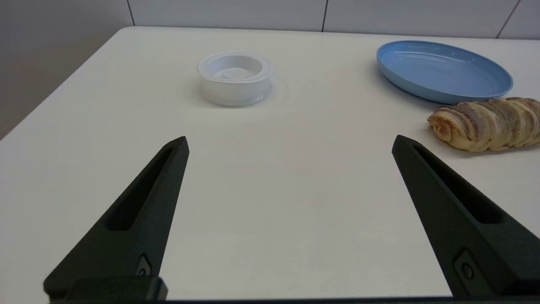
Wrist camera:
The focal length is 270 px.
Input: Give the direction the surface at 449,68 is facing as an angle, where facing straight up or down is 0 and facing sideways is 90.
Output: ~7 degrees
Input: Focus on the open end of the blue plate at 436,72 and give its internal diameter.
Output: ~19 centimetres
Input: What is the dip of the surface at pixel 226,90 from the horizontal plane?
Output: ~88 degrees
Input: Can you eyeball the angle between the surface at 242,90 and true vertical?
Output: ~1 degree
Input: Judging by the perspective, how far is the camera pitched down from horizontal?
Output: ~43 degrees
